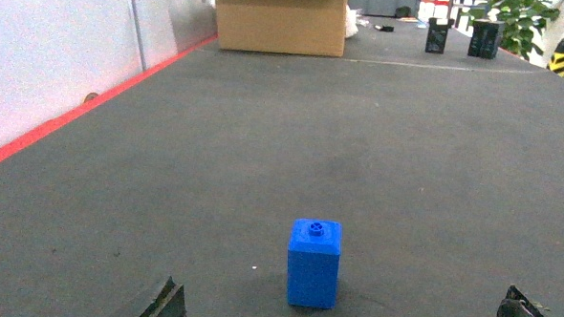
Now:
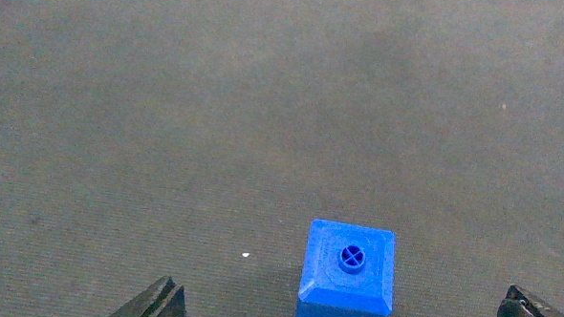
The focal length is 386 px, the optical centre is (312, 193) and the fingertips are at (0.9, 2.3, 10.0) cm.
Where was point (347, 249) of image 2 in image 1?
[313, 224]
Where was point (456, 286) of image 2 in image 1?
[394, 279]
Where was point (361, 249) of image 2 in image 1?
[321, 224]
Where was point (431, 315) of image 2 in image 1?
[378, 294]
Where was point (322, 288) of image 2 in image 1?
[301, 242]
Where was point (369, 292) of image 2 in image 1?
[327, 243]
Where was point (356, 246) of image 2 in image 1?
[318, 223]
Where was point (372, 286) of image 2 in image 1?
[328, 241]
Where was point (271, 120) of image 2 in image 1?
[268, 201]
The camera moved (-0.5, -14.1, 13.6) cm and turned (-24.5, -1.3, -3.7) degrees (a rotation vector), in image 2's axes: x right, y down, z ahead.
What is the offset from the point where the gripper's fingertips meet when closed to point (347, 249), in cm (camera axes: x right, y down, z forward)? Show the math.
Same point in image 1: (313, 224)
Lens distortion: small
Without the rotation = (313, 224) rotated by (24.5, 1.3, 3.7) degrees = (326, 54)
Shift in y = 54 - 249 = -195 px
Pixels from centre = 54 - 193 = -139 px
Depth = (focal length * move down - pixels from centre * move ahead) / shift = (386 * (-14.1) - (-139) * 13.6) / (-195) = (-5442.6 - (-1890.4)) / (-195) = -3552.2 / (-195) = 18.2 cm
Right of the camera = (x - centre x) * depth / focal length = (347 - 312) * 18.2 / 386 = 1.7 cm
Down from the camera = (y - centre y) * depth / focal length = (249 - 193) * 18.2 / 386 = 2.6 cm
Offset = (right, down, depth) - fingertips = (1.7, 2.6, 18.2) - (0.9, 2.3, 10.0) = (0.8, 0.3, 8.2) cm
Would the fingertips close on that exact spot? no
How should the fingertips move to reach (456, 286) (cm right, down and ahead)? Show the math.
Same point in image 1: (394, 279)
Lens distortion: small
Without the rotation = (394, 279) rotated by (24.5, 1.3, 3.7) degrees = (403, 117)
Shift in y = 117 - 286 = -169 px
Pixels from centre = 117 - 193 = -76 px
Depth = (focal length * move down - pixels from centre * move ahead) / shift = (386 * (-14.1) - (-76) * 13.6) / (-169) = (-5442.6 - (-1033.6)) / (-169) = -4409 / (-169) = 26.1 cm
Right of the camera = (x - centre x) * depth / focal length = (456 - 312) * 26.1 / 386 = 9.7 cm
Down from the camera = (y - centre y) * depth / focal length = (286 - 193) * 26.1 / 386 = 6.3 cm
Offset = (right, down, depth) - fingertips = (9.7, 6.3, 26.1) - (0.9, 2.3, 10.0) = (8.8, 4.0, 16.1) cm
Would the fingertips close on that exact spot? no
